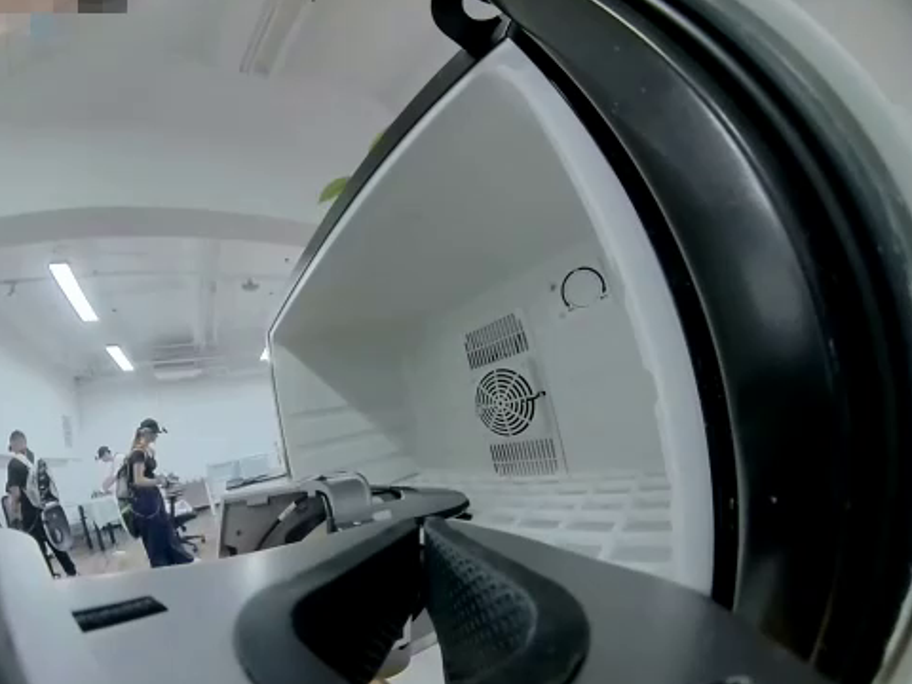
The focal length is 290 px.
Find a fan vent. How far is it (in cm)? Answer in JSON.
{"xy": [508, 398], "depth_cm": 32.0}
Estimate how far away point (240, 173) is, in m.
1.108
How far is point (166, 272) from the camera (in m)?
2.388
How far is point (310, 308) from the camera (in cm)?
28.9
